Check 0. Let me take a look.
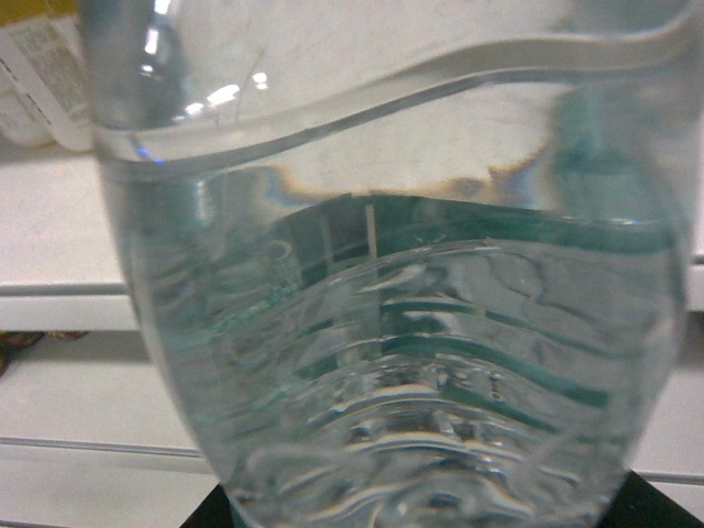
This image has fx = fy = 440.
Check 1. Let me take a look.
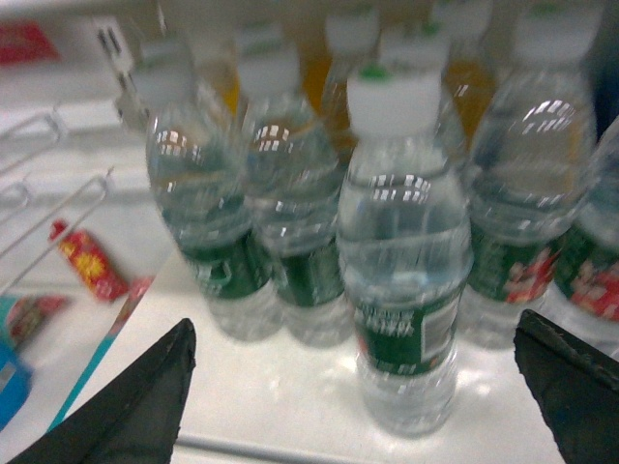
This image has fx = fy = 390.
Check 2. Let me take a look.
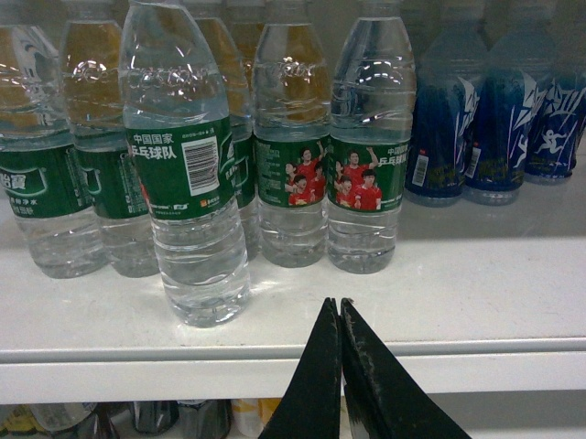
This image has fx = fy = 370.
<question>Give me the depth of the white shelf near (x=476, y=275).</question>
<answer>12.6 in</answer>
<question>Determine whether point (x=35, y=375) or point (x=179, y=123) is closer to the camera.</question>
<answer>point (x=179, y=123)</answer>
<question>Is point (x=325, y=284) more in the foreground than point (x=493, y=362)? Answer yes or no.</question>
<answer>no</answer>
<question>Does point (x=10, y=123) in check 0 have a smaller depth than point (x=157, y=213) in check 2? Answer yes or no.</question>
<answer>no</answer>
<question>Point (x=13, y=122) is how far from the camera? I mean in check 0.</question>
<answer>15.2 in</answer>
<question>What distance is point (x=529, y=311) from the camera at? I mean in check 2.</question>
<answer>11.0 in</answer>
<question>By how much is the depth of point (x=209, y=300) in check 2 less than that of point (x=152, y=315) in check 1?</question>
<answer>4.9 in</answer>
